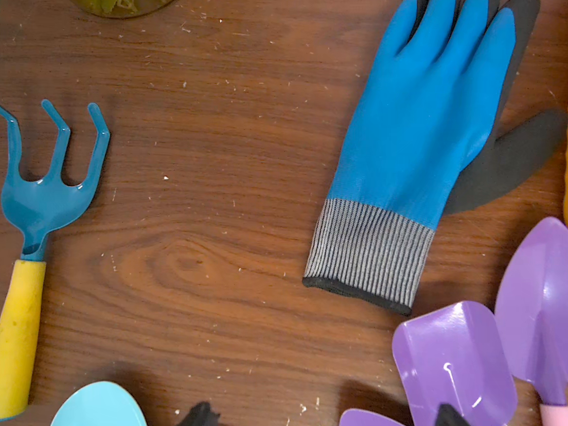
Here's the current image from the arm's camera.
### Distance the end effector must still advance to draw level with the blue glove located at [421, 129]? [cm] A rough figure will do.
17 cm

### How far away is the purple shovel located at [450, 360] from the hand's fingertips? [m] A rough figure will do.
0.15 m

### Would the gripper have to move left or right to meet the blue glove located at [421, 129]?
right

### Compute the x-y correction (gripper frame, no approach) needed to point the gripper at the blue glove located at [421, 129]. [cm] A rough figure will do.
right by 7 cm, up by 4 cm

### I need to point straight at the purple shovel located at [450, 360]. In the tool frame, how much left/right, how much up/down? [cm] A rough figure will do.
right by 8 cm, down by 8 cm

